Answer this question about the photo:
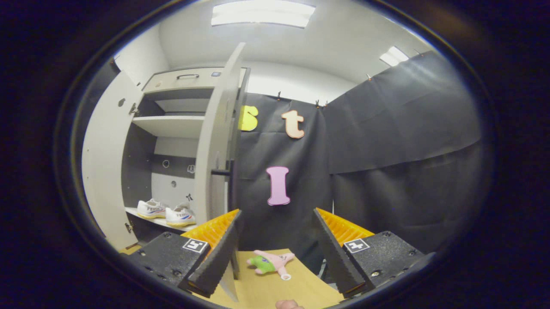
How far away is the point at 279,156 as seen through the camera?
102.3 cm

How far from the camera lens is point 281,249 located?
0.817 metres

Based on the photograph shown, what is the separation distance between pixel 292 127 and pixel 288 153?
257 millimetres

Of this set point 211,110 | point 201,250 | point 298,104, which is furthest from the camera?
point 298,104

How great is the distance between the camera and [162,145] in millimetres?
587

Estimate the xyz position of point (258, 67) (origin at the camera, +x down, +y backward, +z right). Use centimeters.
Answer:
(-130.0, -138.6, -22.1)

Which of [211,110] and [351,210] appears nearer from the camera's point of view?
[211,110]

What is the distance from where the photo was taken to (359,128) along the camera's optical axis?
2.616 ft

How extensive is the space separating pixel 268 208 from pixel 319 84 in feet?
5.398

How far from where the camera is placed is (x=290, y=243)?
0.879 metres

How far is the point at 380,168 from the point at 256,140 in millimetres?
885

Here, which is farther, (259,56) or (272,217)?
(259,56)

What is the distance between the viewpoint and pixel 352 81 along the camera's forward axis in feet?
5.749

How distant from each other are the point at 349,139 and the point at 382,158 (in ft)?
1.029

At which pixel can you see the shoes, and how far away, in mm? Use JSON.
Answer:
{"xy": [170, 213], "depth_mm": 316}

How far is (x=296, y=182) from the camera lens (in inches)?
39.01

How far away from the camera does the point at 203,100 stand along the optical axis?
0.522m

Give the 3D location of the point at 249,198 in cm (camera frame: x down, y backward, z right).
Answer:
(32.0, -90.1, -18.5)
